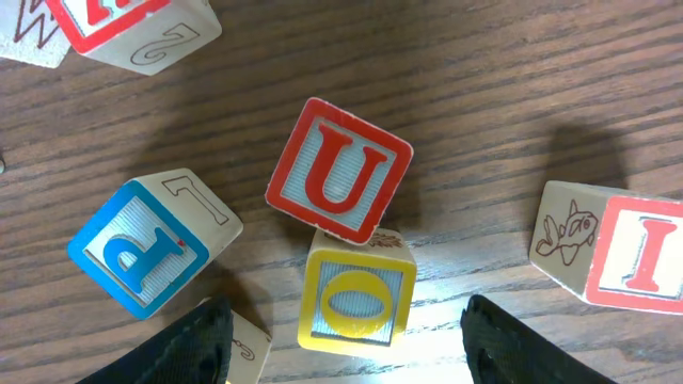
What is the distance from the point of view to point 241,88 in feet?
0.376

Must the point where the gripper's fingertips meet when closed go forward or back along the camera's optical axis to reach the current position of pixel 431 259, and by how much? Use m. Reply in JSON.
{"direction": "forward", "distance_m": 0.028}

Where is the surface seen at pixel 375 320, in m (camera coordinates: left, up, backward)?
(-0.009, -0.035, -0.095)

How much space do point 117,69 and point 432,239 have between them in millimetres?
121

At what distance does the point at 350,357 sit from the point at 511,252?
0.071m

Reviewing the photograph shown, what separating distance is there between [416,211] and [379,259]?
0.034 meters

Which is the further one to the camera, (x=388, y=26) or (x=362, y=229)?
(x=388, y=26)

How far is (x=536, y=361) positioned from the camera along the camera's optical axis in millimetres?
63

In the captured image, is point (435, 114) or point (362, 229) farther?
point (435, 114)

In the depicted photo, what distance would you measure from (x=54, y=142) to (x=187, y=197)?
0.059 meters

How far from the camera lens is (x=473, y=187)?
119mm

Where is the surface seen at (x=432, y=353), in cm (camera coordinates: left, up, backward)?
(-3.3, -6.0, -12.9)

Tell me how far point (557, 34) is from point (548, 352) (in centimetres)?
9.7

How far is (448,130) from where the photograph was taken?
116 mm

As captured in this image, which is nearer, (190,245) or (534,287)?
(190,245)

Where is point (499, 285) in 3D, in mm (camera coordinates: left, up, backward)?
(-56, -33, -124)

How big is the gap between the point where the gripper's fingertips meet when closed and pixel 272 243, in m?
0.040

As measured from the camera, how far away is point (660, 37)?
11.0 cm

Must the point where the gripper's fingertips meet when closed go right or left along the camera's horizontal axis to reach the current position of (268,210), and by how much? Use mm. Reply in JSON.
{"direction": "left", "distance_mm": 25}

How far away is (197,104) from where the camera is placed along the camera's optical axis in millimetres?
116

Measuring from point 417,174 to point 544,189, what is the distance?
4.4 cm

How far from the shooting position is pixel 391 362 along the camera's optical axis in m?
0.130

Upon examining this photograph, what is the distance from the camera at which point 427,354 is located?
12.9 centimetres

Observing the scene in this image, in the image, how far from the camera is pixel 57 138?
0.388ft

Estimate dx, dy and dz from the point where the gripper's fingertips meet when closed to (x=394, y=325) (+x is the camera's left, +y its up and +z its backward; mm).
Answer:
(-15, -3, 0)
